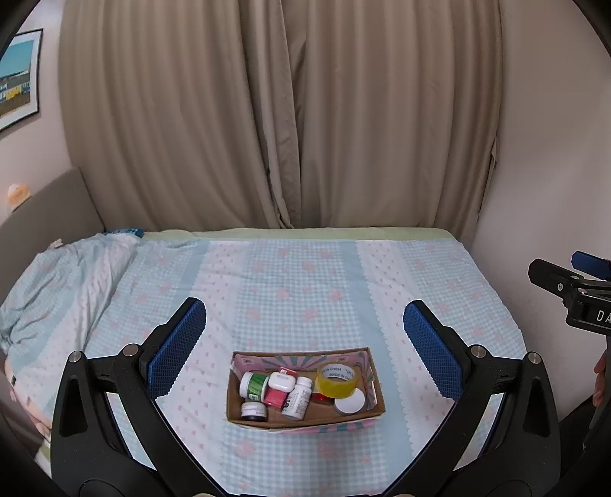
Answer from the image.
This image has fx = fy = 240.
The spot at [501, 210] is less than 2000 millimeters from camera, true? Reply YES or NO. YES
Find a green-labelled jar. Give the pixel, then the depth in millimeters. [252, 385], 455 millimeters
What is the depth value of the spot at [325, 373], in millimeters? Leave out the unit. 431
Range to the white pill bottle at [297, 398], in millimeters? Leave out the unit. 434
